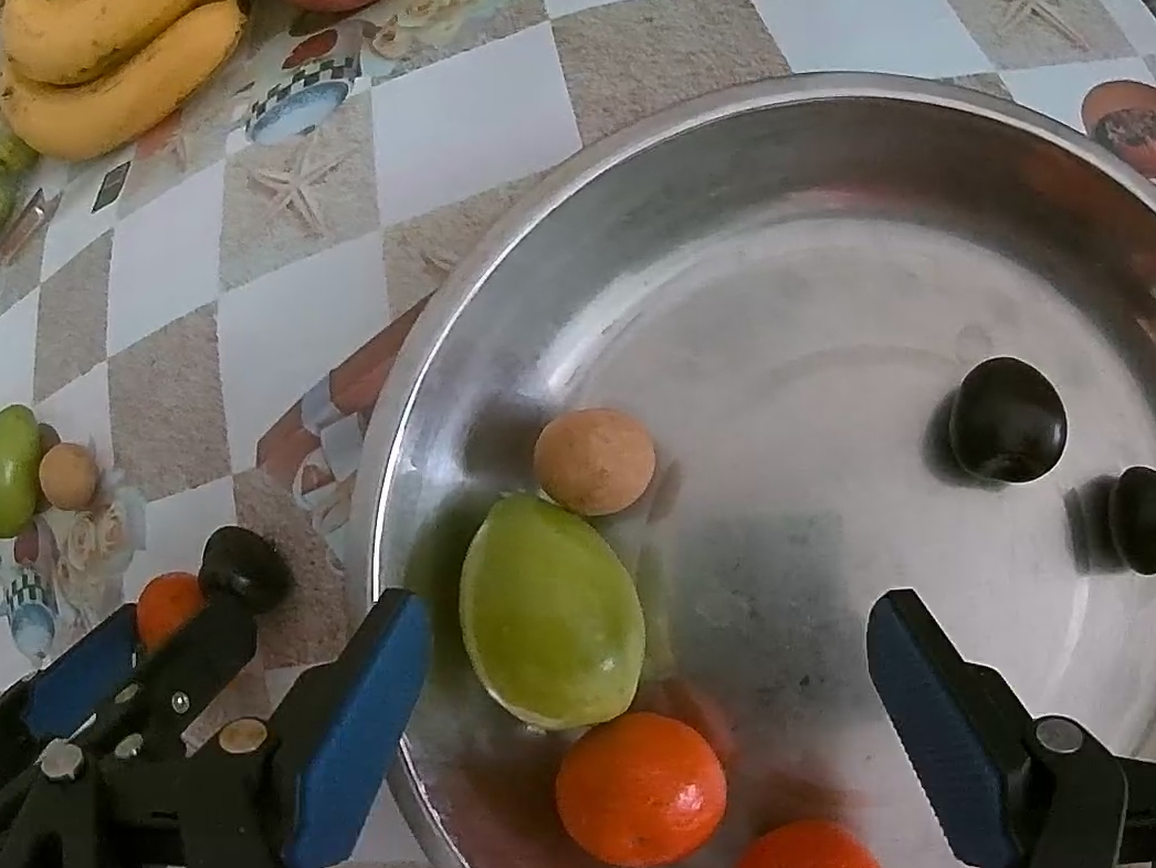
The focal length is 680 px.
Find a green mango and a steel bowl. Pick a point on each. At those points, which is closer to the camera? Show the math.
Green mango: at (555, 628), depth ≈ 12.7 cm
Steel bowl: at (870, 158), depth ≈ 15.2 cm
Compare the depths: 12.7 < 15.2
Closer to the camera: green mango
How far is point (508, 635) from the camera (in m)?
0.128
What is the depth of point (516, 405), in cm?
16.0
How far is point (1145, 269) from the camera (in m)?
0.133
